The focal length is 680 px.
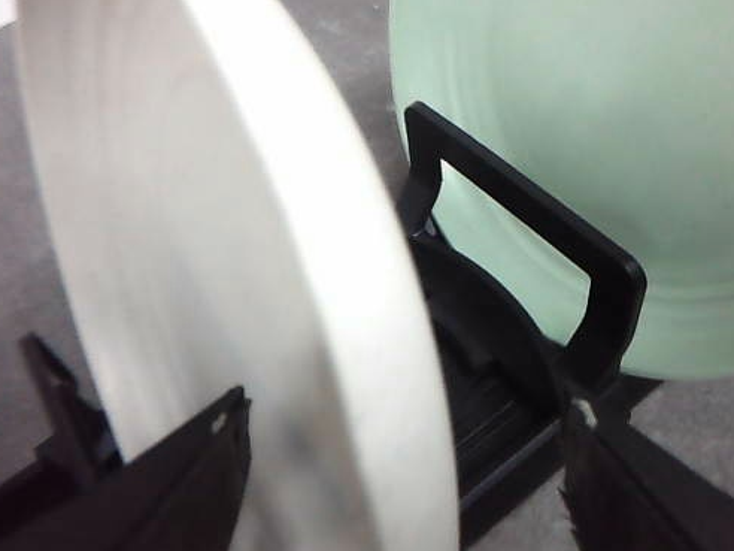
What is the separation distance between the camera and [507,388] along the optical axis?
0.768 ft

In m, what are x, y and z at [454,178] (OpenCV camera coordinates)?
(0.034, -0.038, 0.261)

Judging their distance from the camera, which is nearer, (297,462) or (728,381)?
(297,462)

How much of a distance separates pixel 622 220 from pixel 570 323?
41 mm

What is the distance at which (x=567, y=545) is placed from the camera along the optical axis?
0.721 ft

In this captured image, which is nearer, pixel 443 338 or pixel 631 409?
pixel 631 409

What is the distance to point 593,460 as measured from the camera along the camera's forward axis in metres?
0.103

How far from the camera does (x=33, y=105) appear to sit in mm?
223

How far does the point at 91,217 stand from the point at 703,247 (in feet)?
0.667

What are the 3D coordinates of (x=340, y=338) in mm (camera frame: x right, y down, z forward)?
(-3, 8, 85)

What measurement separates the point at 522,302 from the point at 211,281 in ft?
0.374

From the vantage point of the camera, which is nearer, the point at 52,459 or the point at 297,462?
the point at 297,462

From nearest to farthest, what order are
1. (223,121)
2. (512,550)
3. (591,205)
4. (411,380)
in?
(411,380)
(223,121)
(512,550)
(591,205)

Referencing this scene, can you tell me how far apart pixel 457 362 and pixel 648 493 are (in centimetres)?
16.2

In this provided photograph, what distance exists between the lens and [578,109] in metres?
0.241

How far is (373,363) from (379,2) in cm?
38.2

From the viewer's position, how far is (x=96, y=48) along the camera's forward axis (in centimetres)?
19.1

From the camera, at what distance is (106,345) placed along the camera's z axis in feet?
0.817

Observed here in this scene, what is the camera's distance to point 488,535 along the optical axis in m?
0.226

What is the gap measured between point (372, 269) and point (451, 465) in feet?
0.101

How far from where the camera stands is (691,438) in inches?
9.12

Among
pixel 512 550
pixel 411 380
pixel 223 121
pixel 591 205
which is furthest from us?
pixel 591 205

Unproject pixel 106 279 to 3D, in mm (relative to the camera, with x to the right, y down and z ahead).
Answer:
(-91, 1, 245)
